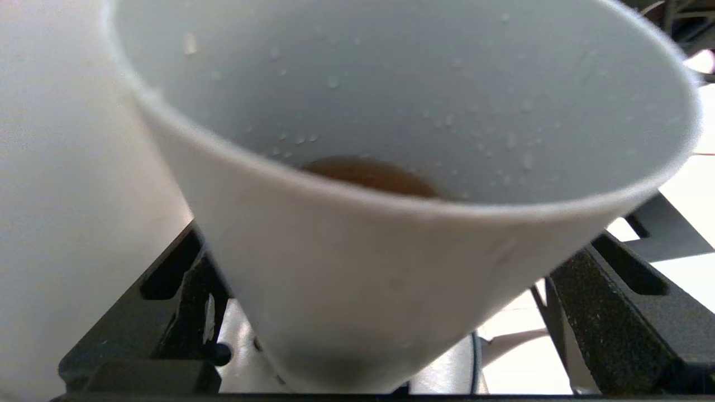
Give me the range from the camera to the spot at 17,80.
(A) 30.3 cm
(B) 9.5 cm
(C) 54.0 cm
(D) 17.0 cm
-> A
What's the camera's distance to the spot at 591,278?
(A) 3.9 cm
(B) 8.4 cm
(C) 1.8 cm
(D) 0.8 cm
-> B
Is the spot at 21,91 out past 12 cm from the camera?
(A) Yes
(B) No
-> A
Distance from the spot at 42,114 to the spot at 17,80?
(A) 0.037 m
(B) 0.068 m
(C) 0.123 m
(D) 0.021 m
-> B
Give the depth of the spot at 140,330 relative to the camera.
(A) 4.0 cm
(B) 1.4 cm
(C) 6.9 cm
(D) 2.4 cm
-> C
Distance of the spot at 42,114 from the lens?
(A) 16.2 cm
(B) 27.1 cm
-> B
